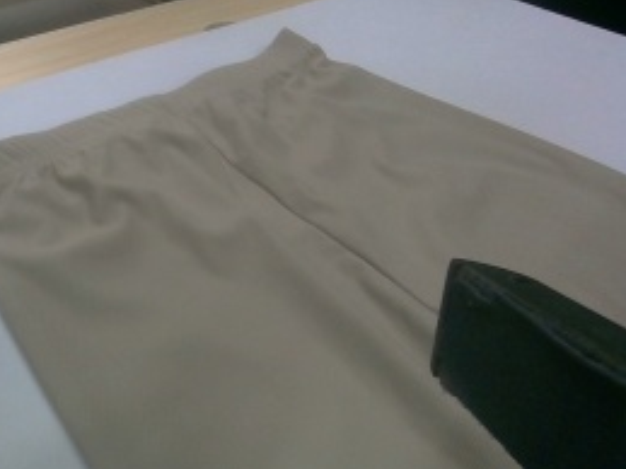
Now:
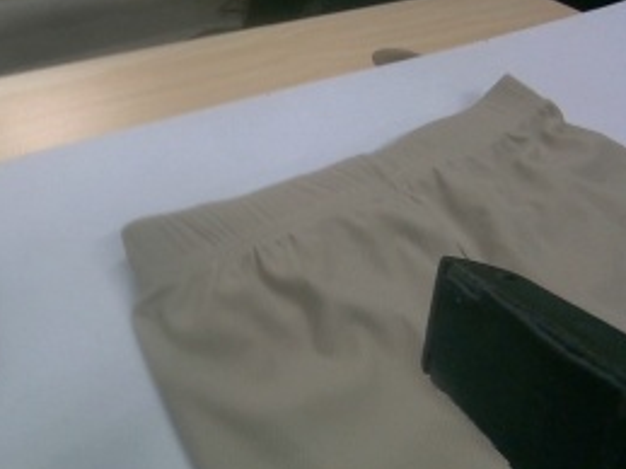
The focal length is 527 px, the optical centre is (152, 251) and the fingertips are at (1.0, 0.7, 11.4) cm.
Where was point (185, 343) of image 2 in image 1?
out of view
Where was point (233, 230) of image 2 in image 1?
[36, 151]
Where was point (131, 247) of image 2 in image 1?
out of view
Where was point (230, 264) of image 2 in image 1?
[31, 173]
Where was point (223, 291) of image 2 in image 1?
[23, 190]
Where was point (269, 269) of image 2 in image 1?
[60, 173]
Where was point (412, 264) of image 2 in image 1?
[175, 163]
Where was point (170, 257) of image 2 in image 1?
out of view
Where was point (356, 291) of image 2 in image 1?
[125, 181]
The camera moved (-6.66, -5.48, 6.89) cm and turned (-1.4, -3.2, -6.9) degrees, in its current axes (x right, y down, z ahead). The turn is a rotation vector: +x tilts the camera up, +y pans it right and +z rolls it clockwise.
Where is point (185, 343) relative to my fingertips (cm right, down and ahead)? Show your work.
In image 1: out of view, so can't triangulate
Depth ≈ 17.1 cm
Right of the camera = (x − centre x) × depth / focal length = (185 − 152) × 17.1 / 527 = 1.1 cm
Down from the camera = (y − centre y) × depth / focal length = (343 − 251) × 17.1 / 527 = 3.0 cm
From the fingertips = (right, down, depth) − fingertips = (1.1, 3.0, 17.1) − (1.0, 0.7, 11.4) = (0.1, 2.3, 5.7) cm
Between the fingers? no
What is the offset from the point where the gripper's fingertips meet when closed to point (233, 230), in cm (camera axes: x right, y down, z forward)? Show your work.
In image 1: (36, 151)
Lens distortion: small
Without the rotation = (36, 151) rotated by (1.4, 3.2, 6.9) degrees = (79, 127)
Disparity in x = 79 − 233 = -154 px
Pixels from centre = 79 − 152 = -73 px
Depth = (focal length × move right − pixels from centre × move ahead) / disparity = (527 × (-6.66) − (-73) × 6.89) / (-154) = (-3509.82 − (-502.97)) / (-154) = -3006.85 / (-154) = 19.5 cm
Right of the camera = (x − centre x) × depth / focal length = (233 − 152) × 19.5 / 527 = 3.0 cm
Down from the camera = (y − centre y) × depth / focal length = (230 − 251) × 19.5 / 527 = -0.8 cm
From the fingertips = (right, down, depth) − fingertips = (3.0, -0.8, 19.5) − (1.0, 0.7, 11.4) = (2.0, -1.5, 8.1) cm
Between the fingers? no
